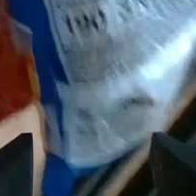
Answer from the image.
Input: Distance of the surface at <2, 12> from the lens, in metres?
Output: 0.094 m
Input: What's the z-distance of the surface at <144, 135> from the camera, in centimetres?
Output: 11.3 cm
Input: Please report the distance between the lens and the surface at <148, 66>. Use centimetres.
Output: 10.1 cm
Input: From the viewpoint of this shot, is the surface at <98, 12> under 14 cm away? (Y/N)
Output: Y
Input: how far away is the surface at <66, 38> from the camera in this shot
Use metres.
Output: 0.088 m
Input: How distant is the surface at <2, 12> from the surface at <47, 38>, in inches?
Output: 0.7 in
